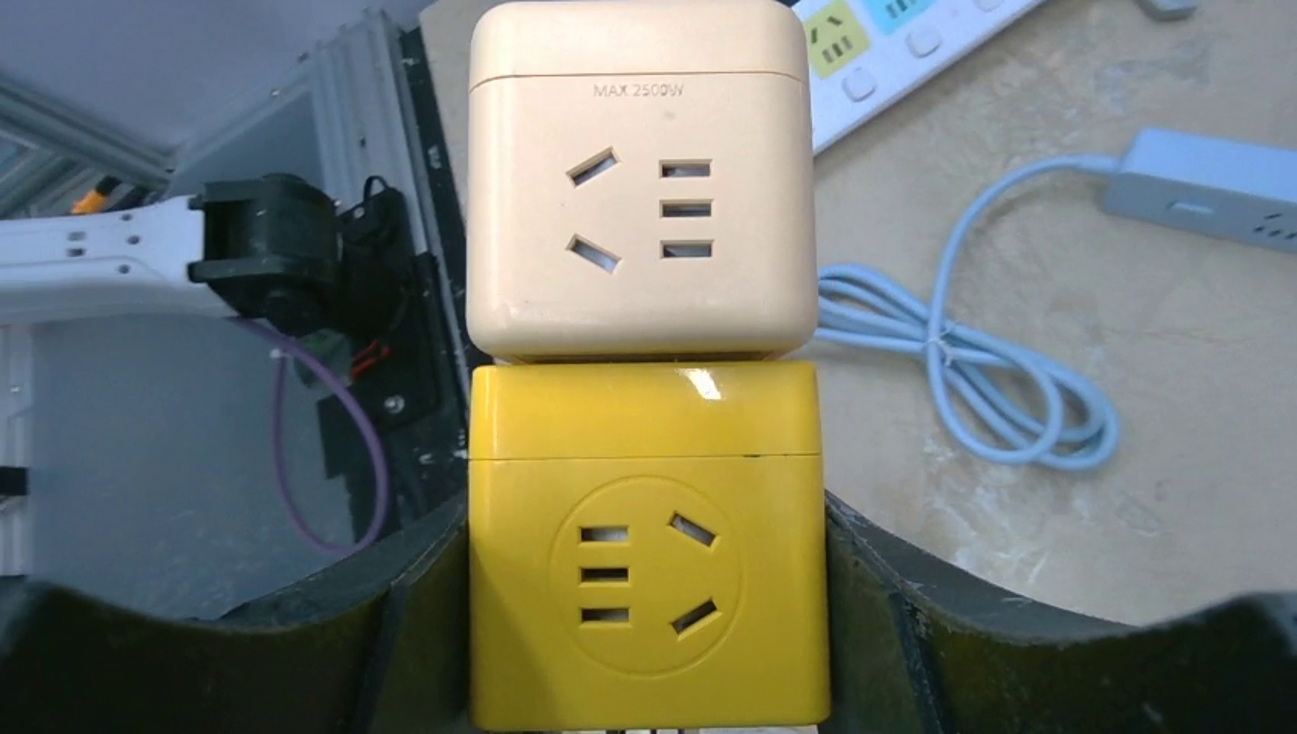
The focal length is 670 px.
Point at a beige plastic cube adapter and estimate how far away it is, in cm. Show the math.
Location: (640, 184)
Edge pixels: (466, 183), (812, 175)
Size in the image = sqrt((812 - 466)**2 + (183 - 175)**2) = 346 px
Real size ~ 5.5 cm
Depth = focal length * real size / size in the image = 670 * 5.5 / 346 = 10.7 cm
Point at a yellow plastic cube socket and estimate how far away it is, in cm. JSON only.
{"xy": [649, 505], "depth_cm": 10.3}
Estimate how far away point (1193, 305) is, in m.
0.333
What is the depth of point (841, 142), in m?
0.418
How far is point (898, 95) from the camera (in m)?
0.386
